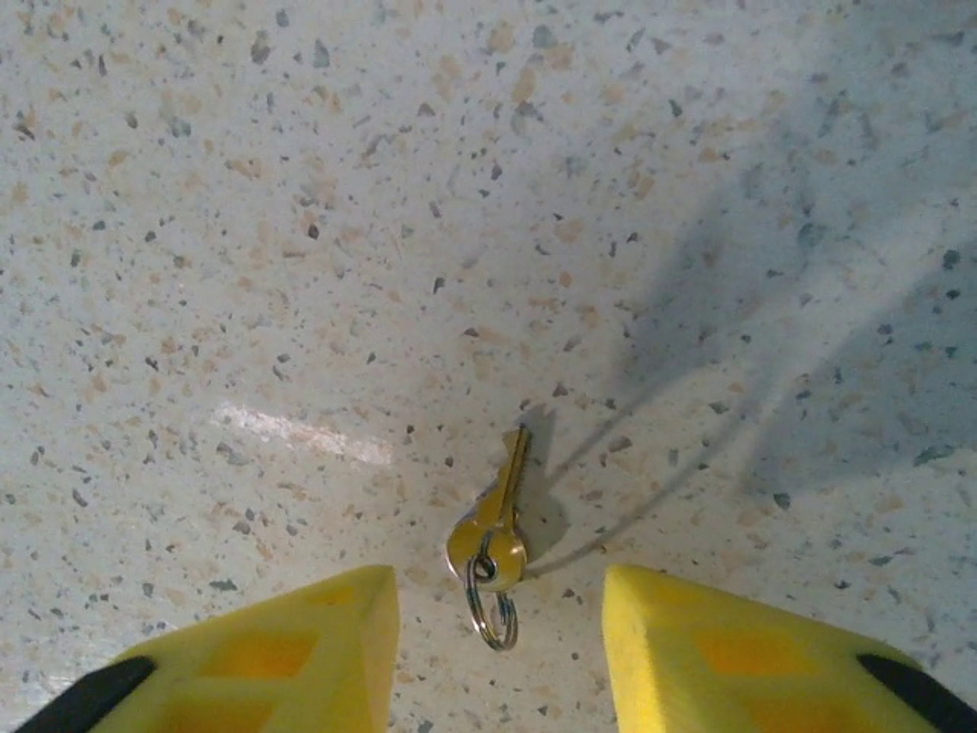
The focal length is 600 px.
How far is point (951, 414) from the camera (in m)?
0.084
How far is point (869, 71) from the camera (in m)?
0.075
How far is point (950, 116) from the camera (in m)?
0.075
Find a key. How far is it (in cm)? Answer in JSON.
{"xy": [496, 515], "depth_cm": 10.0}
